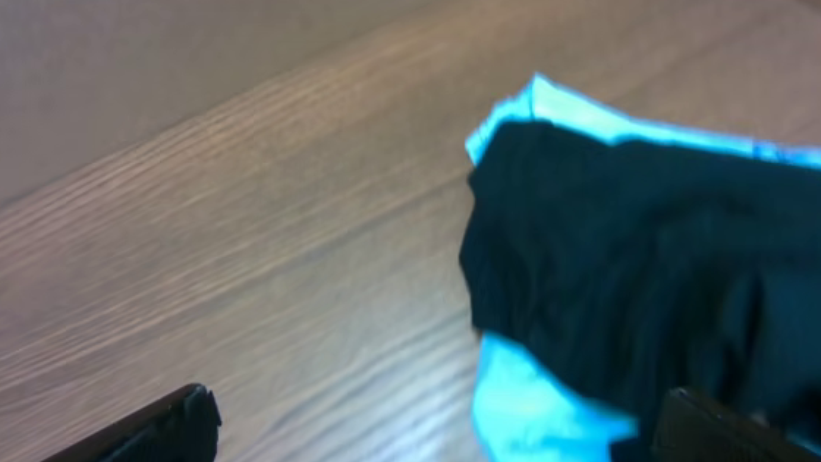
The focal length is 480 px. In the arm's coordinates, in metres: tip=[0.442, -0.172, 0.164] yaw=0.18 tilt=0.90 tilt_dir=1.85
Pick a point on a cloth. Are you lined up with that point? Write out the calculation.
Cloth: pixel (531, 313)
Where the gripper would land if lowered vertically: (475, 451)
Gap right in the picture ≈ 0.031 m
Gap up in the picture ≈ 0.063 m
Picture right, in the arm's axes = (cos(yaw), sin(yaw)) = (cos(0.18), sin(0.18)) = (0.984, 0.179)
Picture up, in the arm's axes = (-sin(yaw), cos(yaw)) = (-0.179, 0.984)
Move = gap right · picture right + gap up · picture up = 0.031 · (0.984, 0.179) + 0.063 · (-0.179, 0.984) = (0.019, 0.068) m
New position = tip + move = (0.442, -0.172) + (0.019, 0.068) = (0.461, -0.104) m
Length of the move = √(0.019² + 0.068²) = 0.071 m
Lined up (within 0.02 m)? 0.071 ≥ 0.02, so no
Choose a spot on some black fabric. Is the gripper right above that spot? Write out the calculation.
Black fabric: pixel (678, 267)
Where the gripper would land if lowered vertically: (475, 451)
Gap right in the picture ≈ 0.097 m
Gap up in the picture ≈ 0.075 m
Picture right, in the arm's axes = (cos(yaw), sin(yaw)) = (cos(0.18), sin(0.18)) = (0.984, 0.179)
Picture up, in the arm's axes = (-sin(yaw), cos(yaw)) = (-0.179, 0.984)
Move = gap right · picture right + gap up · picture up = 0.097 · (0.984, 0.179) + 0.075 · (-0.179, 0.984) = (0.082, 0.091) m
New position = tip + move = (0.442, -0.172) + (0.082, 0.091) = (0.524, -0.081) m
Length of the move = √(0.082² + 0.091²) = 0.122 m
Lined up (within 0.02 m)? 0.122 ≥ 0.02, so no
